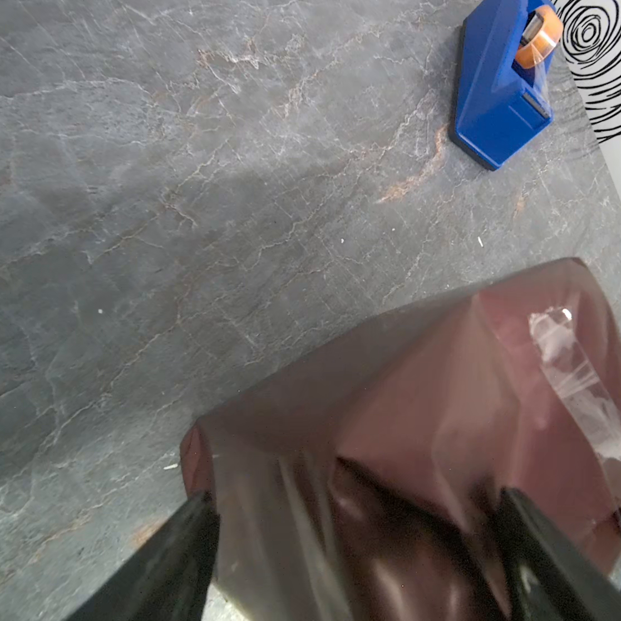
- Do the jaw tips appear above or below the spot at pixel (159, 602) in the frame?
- Above
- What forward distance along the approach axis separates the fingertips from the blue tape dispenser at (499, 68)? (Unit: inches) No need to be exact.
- 12in
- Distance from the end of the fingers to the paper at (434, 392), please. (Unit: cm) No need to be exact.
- 3cm
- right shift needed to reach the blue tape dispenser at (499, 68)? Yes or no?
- Yes
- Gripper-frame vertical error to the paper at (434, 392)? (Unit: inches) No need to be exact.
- Up: 1in
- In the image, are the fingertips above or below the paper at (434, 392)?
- Below
